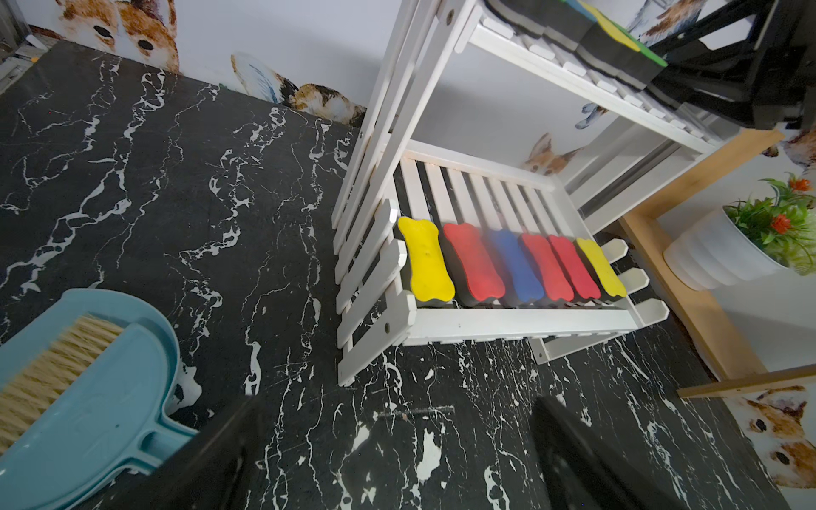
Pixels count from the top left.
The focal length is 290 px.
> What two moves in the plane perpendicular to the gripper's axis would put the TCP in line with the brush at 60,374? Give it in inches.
To center the brush at 60,374 on the tool axis, the gripper moves 9.8 inches to the left and 3.3 inches down.
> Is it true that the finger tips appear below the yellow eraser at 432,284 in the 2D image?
Yep.
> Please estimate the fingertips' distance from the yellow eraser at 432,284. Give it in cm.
Around 12.0 centimetres, I'd say.
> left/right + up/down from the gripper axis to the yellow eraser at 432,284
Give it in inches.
Move the gripper 0.9 inches to the right and 1.1 inches down.
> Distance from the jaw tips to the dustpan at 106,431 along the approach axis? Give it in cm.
Roughly 6.1 centimetres ahead of the tips.
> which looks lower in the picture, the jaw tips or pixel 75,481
Pixel 75,481 is lower in the picture.
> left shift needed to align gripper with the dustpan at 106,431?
Yep
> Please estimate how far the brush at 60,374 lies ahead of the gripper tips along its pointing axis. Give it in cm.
Close to 8.6 centimetres.
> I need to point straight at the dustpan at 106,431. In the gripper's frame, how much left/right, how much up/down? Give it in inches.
To line the gripper up with the dustpan at 106,431 in its own frame, it should move 8.0 inches to the left and 4.2 inches down.
